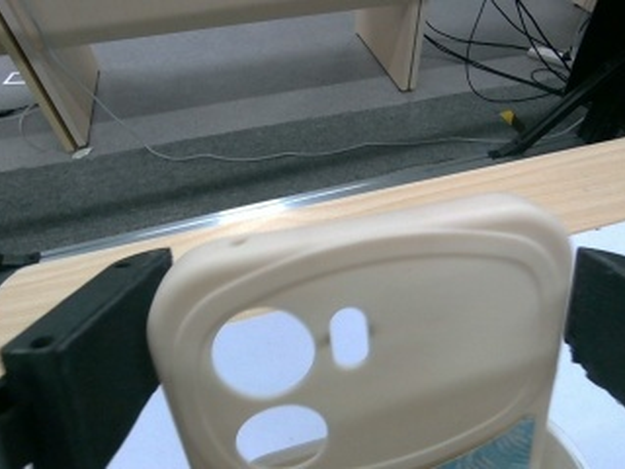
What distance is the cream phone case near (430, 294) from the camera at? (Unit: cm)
7.8 cm
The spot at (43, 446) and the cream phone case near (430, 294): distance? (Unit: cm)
6.6 cm
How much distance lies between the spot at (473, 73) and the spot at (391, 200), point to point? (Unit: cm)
163.8 cm
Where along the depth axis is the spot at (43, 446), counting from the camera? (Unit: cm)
6.3 cm
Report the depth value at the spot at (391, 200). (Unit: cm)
33.7 cm
